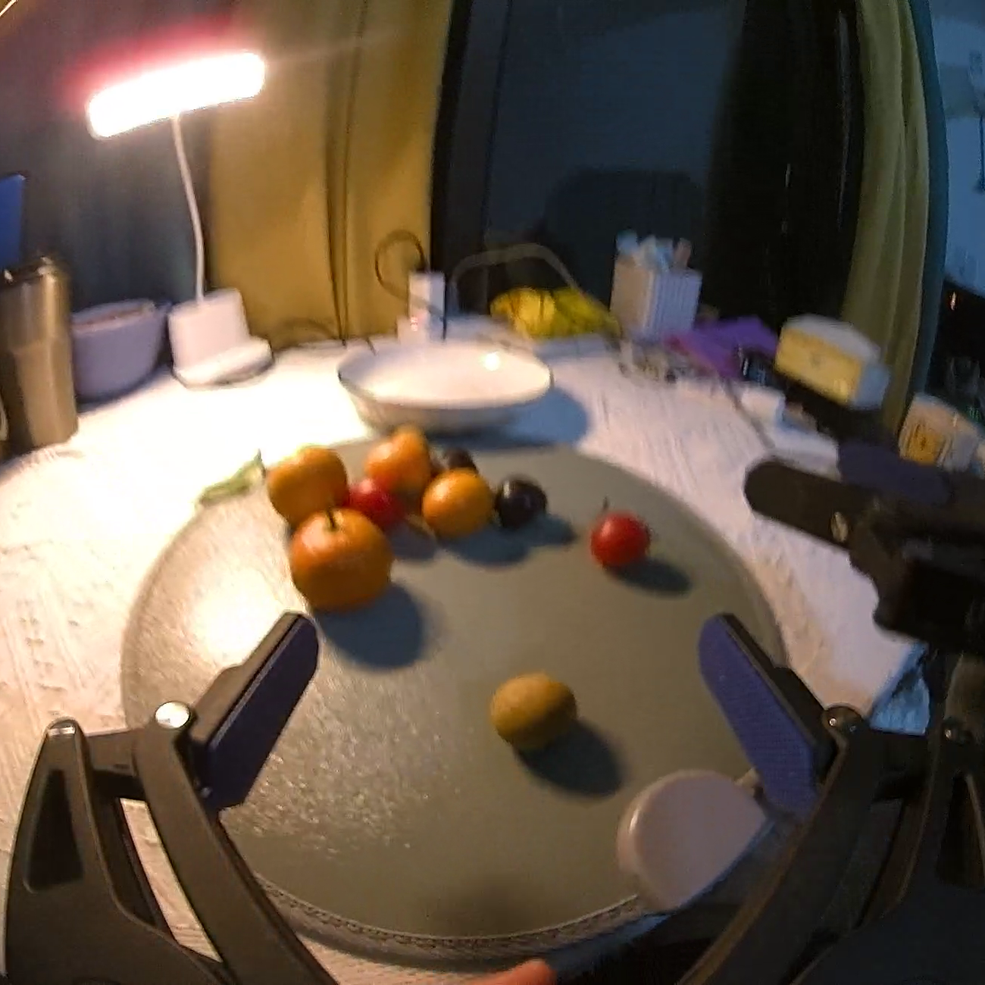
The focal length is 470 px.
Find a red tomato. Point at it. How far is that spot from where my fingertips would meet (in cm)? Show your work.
Where the fingertips would meet: at (505, 610), depth ~ 13.1 cm
Red tomato: at (619, 539), depth ~ 21.3 cm
Ahead = object depth - fingertip depth = 21.3 - 13.1 = 8.2 cm
Right of the fingertips ~ 5.4 cm
Down from the fingertips ~ -1.1 cm
Distance = sqrt(ahead**2 + right**2 + down**2) = sqrt(8.2**2 + 5.4**2 + (-1.1)**2) = 9.9 cm
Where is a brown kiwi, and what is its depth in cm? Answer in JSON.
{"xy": [533, 711], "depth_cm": 13.3}
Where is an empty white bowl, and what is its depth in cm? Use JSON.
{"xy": [445, 383], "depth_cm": 41.0}
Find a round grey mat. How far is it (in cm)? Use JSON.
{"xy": [433, 819], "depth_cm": 11.7}
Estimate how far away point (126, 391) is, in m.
0.357
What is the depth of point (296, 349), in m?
0.499
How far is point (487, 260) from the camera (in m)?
0.519
